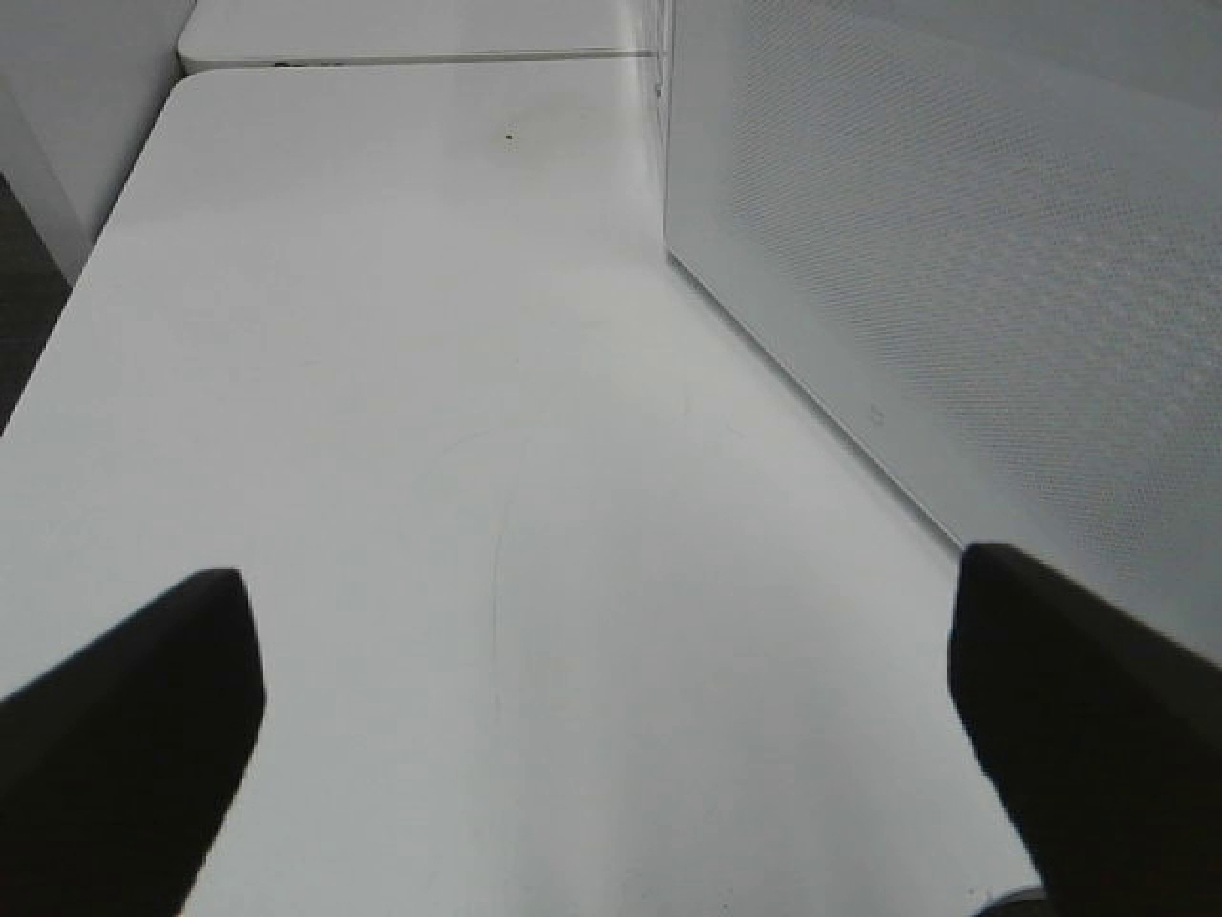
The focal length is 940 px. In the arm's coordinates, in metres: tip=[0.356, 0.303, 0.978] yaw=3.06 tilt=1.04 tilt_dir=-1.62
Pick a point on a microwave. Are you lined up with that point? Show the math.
Microwave: at (953, 287)
Where the gripper would land, going straight down: below the image
Error right in the image ≈ 0.123 m
Error up in the image ≈ 0.203 m
Image right, in the arm's axes = (cos(yaw), sin(yaw)) = (cos(3.06), sin(3.06)) = (-0.997, 0.082)
Image up, in the arm's axes = (-sin(yaw), cos(yaw)) = (-0.082, -0.997)
Move = error right × image right + error up × image up = 0.123 × (-0.997, 0.082) + 0.203 × (-0.082, -0.997) = (-0.139, -0.192) m
Goal = tip + move = (0.356, 0.303) + (-0.139, -0.192) = (0.217, 0.111) m
Length of the move = √((-0.139)² + (-0.192)²) = 0.237 m
Lined up (within 0.02 m)? 0.237 ≥ 0.02, so no
